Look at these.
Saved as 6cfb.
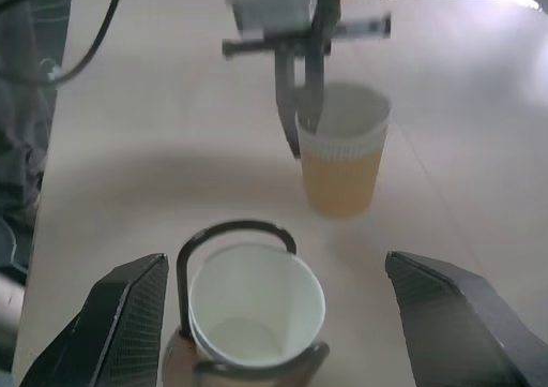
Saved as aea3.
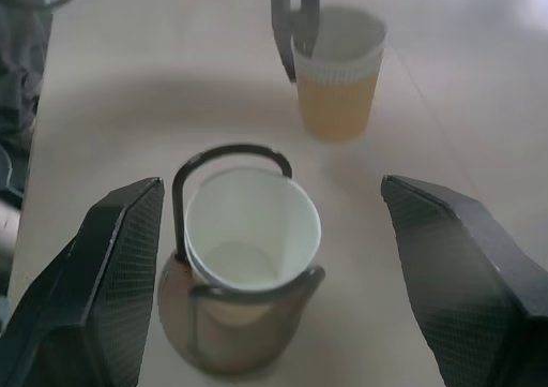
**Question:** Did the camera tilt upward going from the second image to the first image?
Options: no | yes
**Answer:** yes

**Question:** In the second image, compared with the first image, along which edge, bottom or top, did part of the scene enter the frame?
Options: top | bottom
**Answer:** bottom

